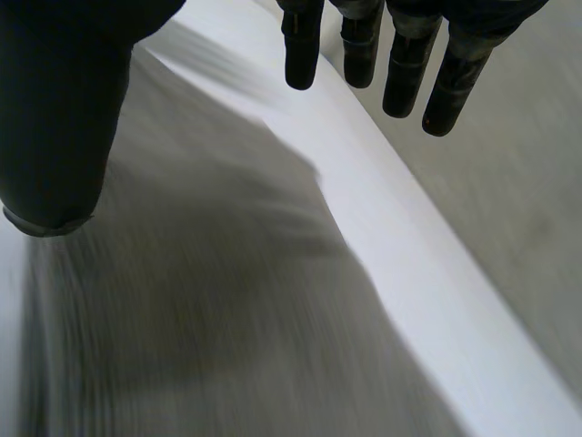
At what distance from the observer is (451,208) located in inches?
24.49

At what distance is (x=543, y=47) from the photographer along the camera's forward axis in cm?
55.1

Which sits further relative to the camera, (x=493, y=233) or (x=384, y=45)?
(x=384, y=45)

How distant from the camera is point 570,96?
1.707 feet

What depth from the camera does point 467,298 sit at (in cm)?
44.6

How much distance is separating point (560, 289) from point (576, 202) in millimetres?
125

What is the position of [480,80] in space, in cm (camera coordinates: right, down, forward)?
(33.1, -23.2, 61.0)

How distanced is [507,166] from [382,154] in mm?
197

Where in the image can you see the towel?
(181, 319)

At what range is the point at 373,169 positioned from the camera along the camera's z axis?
0.527m

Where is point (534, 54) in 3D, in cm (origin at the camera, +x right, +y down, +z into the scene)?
(38.8, -25.4, 55.9)

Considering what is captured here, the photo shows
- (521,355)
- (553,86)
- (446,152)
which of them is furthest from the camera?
(446,152)

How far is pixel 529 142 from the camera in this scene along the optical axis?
55.0 cm

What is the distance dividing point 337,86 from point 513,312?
51.3 cm

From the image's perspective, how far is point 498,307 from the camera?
0.514 m

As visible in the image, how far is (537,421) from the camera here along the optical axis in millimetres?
356

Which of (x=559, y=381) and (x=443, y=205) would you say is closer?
(x=559, y=381)

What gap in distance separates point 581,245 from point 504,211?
0.352 feet
